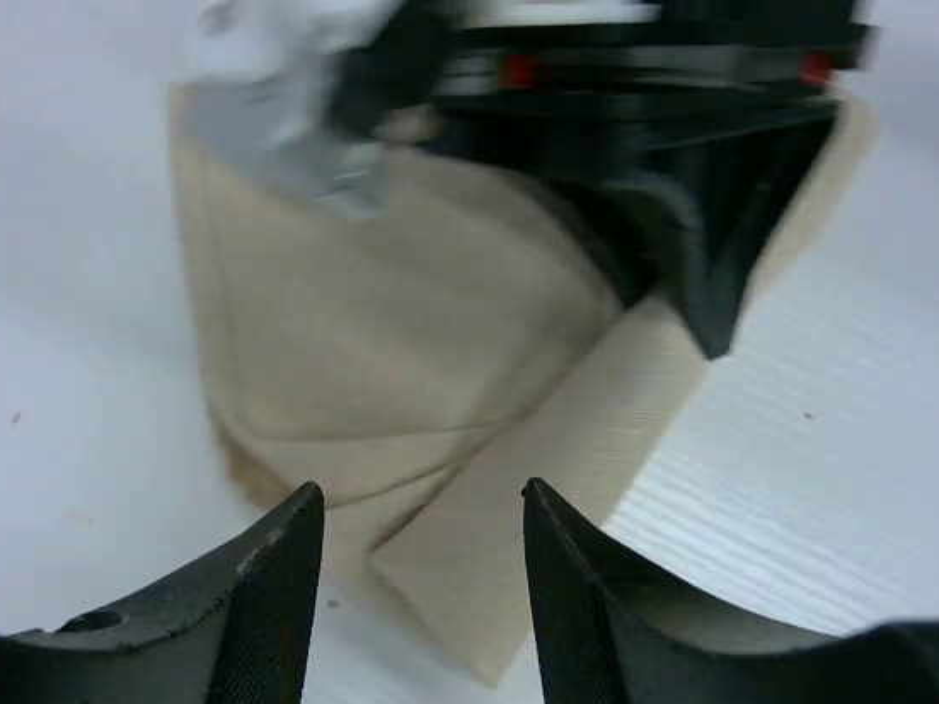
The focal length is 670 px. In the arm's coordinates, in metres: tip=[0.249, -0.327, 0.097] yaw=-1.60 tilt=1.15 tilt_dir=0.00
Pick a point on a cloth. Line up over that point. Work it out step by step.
Cloth: at (433, 357)
Where the gripper would land: (434, 531)
Offset right in the picture ~ 0.000 m
Offset up in the picture ~ 0.063 m
Picture right, in the arm's axes = (cos(yaw), sin(yaw)) = (cos(-1.60), sin(-1.60)) = (-0.029, -1.000)
Picture up, in the arm's axes = (-sin(yaw), cos(yaw)) = (1.000, -0.029)
Move = offset right * picture right + offset up * picture up = 0.000 * (-0.029, -1.000) + 0.063 * (1.000, -0.029) = (0.063, -0.002) m
New position = tip + move = (0.249, -0.327) + (0.063, -0.002) = (0.312, -0.329) m
Distance to move = sqrt(0.063**2 + (-0.002)**2) = 0.063 m
Lined up before moving (within 0.02 m)? 0.063 >= 0.02, so no
